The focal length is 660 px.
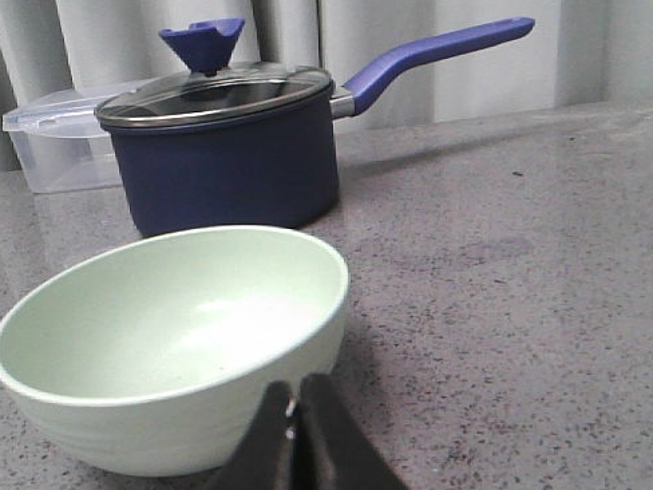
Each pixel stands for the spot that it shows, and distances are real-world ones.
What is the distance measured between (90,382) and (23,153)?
38.8 centimetres

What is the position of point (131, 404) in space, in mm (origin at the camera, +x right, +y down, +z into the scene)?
(-58, 47, 193)

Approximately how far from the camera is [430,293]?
345 mm

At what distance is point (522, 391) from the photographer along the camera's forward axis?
0.26 m

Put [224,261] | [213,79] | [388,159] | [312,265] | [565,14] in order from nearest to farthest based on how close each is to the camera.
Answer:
1. [312,265]
2. [224,261]
3. [213,79]
4. [388,159]
5. [565,14]

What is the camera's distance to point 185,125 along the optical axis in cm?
40.2

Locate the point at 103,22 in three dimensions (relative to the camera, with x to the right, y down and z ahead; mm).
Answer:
(-226, -226, 663)

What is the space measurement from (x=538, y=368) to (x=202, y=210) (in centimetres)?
23.8

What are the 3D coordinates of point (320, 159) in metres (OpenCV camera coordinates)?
(-0.004, -0.058, 0.451)

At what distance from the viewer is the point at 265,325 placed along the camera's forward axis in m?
0.31

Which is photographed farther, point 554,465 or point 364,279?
point 364,279

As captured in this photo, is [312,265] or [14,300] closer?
[312,265]

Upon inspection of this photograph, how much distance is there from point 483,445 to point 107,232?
34.1 centimetres

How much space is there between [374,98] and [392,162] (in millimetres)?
75

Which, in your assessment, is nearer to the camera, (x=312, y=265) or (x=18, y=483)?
(x=18, y=483)

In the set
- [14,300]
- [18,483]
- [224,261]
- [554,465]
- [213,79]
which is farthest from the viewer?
[213,79]

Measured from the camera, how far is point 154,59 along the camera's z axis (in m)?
0.68

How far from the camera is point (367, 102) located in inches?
19.78

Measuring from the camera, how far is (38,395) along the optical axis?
0.20 meters

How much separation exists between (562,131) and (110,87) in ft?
1.41

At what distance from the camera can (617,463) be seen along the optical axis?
0.731 ft

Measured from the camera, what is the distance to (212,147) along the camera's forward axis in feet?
1.34

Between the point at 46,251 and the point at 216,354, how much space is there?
226 millimetres
